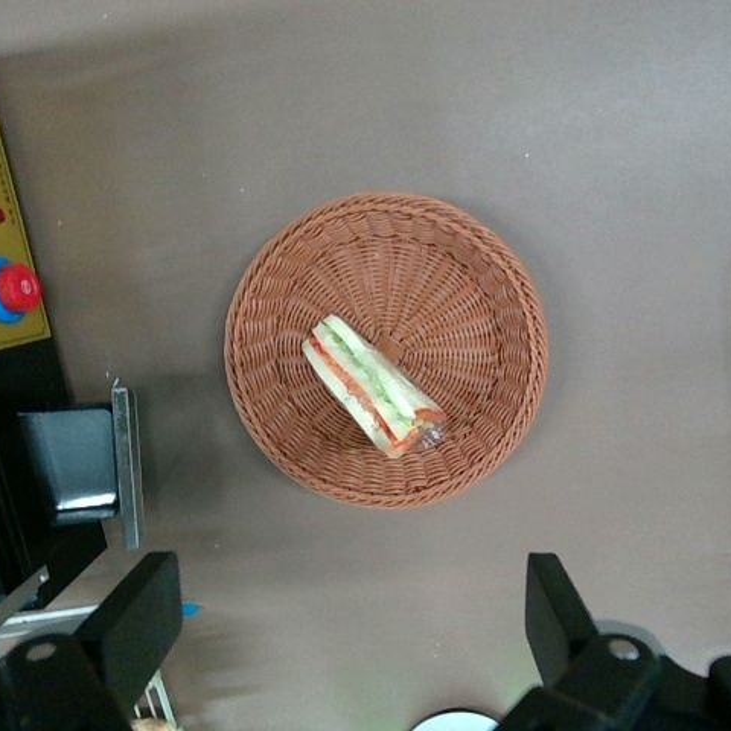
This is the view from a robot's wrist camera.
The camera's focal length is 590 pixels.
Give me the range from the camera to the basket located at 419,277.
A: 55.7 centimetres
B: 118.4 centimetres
A
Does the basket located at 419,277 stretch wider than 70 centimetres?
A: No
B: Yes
A
